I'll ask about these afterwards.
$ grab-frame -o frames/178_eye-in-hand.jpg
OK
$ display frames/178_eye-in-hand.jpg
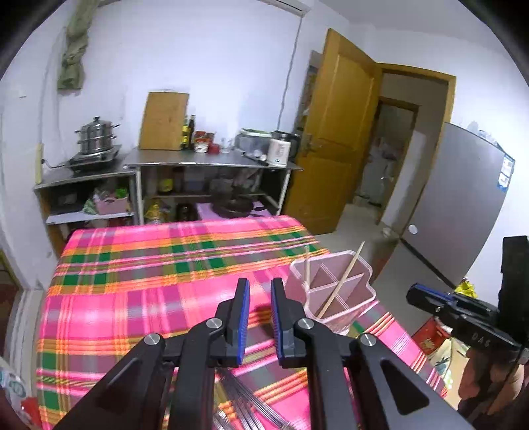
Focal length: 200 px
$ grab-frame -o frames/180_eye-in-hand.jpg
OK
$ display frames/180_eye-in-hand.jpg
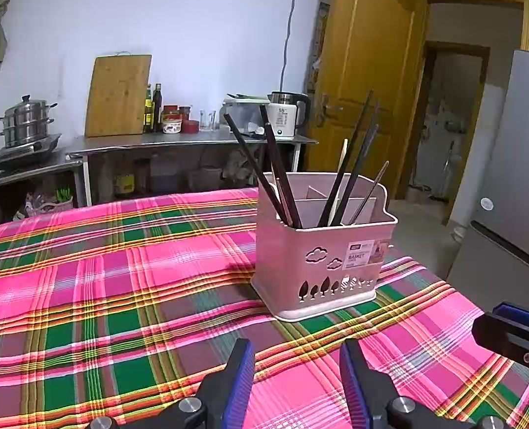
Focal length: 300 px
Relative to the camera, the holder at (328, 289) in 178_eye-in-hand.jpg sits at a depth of 30.0 cm.
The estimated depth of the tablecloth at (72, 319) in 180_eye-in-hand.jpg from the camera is 28.0 cm.
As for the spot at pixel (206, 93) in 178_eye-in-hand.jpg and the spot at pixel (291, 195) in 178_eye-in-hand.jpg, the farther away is the spot at pixel (291, 195) in 178_eye-in-hand.jpg.
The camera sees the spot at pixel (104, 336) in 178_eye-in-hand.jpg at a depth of 23.1 cm.
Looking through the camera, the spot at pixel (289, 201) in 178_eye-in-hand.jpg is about 168.3 cm away.
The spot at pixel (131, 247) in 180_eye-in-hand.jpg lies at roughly 43.0 cm from the camera.
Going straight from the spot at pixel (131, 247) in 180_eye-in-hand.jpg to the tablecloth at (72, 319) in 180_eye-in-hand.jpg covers 16.3 cm.
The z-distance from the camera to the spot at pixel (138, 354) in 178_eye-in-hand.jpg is 5.5 cm.
